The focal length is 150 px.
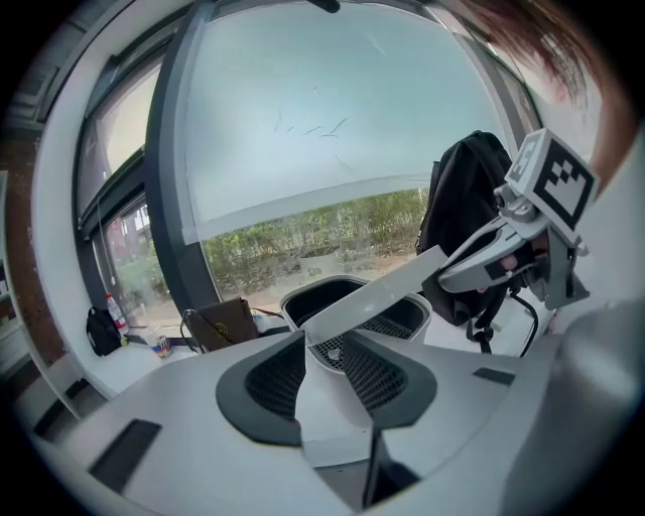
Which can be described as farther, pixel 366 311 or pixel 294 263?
pixel 294 263

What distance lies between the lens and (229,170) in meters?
0.37

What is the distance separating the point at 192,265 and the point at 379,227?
1.973 feet

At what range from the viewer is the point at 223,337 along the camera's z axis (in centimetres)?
30.6

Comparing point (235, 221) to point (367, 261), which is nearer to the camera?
point (235, 221)

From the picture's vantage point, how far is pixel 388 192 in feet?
1.43

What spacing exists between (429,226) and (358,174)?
0.25 m

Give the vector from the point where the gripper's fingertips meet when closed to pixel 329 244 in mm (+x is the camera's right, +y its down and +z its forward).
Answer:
(9, -95, 378)

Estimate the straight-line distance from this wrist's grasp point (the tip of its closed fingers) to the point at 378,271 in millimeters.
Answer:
456

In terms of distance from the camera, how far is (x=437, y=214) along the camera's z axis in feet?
0.95

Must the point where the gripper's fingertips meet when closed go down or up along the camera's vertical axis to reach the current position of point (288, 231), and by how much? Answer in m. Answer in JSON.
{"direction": "up", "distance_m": 0.134}

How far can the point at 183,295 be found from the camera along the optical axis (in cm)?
32.9

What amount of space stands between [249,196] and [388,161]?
0.43 meters

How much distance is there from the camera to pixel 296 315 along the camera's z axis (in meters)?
0.31

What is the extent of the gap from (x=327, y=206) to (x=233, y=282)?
15.87 inches

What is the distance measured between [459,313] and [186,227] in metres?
0.78

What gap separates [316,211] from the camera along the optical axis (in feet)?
1.48

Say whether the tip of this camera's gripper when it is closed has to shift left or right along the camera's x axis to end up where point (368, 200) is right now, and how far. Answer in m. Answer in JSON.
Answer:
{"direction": "right", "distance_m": 0.134}

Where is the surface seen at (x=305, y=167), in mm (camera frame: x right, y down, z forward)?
(-51, -254, 394)

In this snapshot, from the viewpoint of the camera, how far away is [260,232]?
45.2 cm

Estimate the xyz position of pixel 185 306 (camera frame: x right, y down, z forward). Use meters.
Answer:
(-0.391, 0.141, 0.333)

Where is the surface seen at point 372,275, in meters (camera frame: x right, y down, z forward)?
(0.173, 0.066, 0.527)

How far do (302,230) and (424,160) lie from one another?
0.48 meters

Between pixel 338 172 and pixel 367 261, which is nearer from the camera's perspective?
pixel 338 172

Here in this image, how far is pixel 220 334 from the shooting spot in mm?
305
